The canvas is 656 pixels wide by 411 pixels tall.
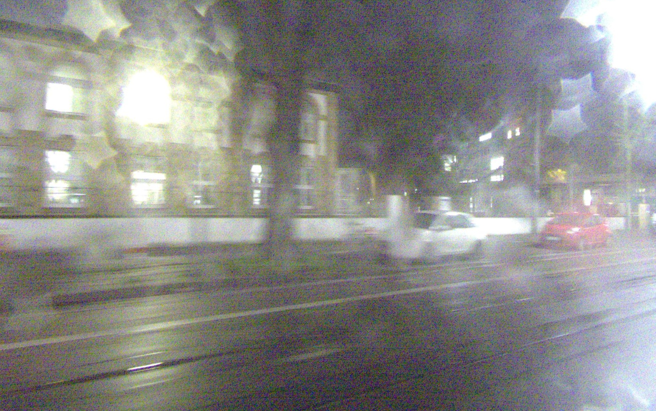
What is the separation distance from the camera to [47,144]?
50.5 feet

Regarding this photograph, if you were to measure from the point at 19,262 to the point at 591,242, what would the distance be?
2053cm

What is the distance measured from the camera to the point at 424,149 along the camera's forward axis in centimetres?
2623

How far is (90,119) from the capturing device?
16.1 metres

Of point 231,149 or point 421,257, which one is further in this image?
point 231,149

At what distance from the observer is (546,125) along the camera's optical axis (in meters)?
33.4

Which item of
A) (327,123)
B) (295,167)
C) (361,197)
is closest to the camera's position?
(295,167)

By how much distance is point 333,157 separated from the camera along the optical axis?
73.3ft

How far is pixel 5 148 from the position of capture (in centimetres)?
1515

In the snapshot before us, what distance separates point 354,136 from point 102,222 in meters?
29.2

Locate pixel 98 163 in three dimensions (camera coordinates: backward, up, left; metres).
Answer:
(-16.29, 1.71, 9.62)

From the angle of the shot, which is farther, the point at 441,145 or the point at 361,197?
the point at 441,145

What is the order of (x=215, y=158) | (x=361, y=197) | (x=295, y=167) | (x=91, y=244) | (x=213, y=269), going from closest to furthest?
(x=213, y=269)
(x=295, y=167)
(x=91, y=244)
(x=361, y=197)
(x=215, y=158)

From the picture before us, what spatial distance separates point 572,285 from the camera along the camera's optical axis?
776cm

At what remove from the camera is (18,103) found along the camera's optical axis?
1485 cm

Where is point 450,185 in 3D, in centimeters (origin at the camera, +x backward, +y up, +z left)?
(-2301, 115, -711)

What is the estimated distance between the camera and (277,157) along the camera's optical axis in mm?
9271

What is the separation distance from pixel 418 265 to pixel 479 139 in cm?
2520

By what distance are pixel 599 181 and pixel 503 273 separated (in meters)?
53.2

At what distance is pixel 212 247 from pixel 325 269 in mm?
4935

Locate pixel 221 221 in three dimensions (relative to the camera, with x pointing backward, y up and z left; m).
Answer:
(-12.95, -0.51, 3.54)

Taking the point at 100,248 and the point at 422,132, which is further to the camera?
the point at 422,132

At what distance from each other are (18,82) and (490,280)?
17.7 m
